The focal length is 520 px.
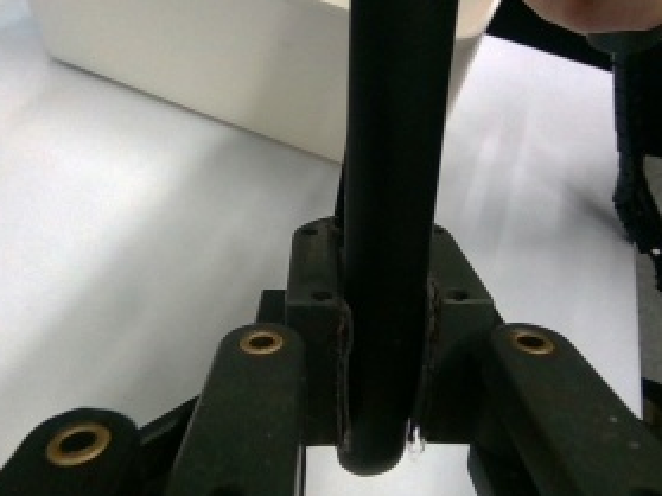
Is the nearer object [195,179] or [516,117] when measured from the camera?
[195,179]

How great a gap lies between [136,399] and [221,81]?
17.9 cm

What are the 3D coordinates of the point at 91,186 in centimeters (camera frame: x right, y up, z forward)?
(-12.7, 3.3, 26.9)

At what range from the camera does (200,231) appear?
259mm

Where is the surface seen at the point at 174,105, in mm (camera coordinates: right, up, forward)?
(-99, 90, 323)

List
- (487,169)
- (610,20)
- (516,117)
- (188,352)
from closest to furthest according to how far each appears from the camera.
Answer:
(610,20) → (188,352) → (487,169) → (516,117)

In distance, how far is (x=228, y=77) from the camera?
0.28m

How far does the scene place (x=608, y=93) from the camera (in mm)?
411

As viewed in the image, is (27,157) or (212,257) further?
(27,157)

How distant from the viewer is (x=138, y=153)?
0.29 m

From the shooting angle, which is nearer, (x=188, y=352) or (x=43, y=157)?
(x=188, y=352)

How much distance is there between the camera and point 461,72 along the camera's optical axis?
0.25 m

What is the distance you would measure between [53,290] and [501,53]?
0.38 metres

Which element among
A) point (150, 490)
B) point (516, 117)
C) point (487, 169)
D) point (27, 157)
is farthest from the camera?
point (516, 117)

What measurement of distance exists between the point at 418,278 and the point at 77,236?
216 mm

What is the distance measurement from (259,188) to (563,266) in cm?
16.9

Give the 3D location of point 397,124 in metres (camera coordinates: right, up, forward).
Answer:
(0.009, 0.017, 0.069)

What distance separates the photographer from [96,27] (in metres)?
0.30

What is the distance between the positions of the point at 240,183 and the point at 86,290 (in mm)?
99

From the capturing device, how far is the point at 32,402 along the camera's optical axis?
0.628 ft

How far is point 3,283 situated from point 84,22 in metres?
0.17

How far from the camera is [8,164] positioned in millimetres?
271

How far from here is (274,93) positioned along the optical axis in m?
0.28
